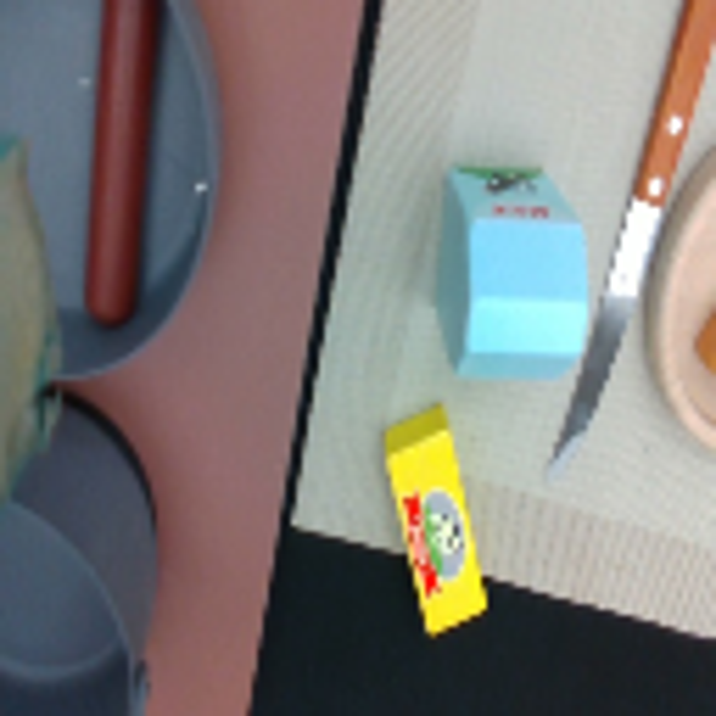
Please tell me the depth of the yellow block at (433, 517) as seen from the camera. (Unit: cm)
38.7 centimeters.
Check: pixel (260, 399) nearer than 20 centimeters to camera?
No.
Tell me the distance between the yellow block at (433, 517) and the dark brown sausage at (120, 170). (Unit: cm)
21.6 centimeters.
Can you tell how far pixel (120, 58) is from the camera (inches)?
12.8 inches.
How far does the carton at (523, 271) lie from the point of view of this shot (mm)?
302 millimeters.
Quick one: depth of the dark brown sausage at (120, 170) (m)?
0.338 meters.
